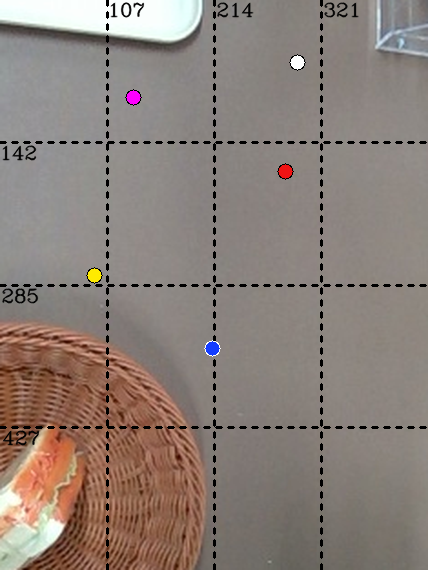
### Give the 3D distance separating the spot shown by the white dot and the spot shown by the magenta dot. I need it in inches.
about 6.3 in

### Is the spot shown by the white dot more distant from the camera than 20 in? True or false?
true

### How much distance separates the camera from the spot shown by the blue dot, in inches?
about 25.0 in

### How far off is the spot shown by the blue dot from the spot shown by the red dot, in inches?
about 7.0 in

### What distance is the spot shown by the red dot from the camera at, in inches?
about 26.3 in

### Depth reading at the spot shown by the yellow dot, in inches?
about 24.2 in

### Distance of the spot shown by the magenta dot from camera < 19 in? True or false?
false

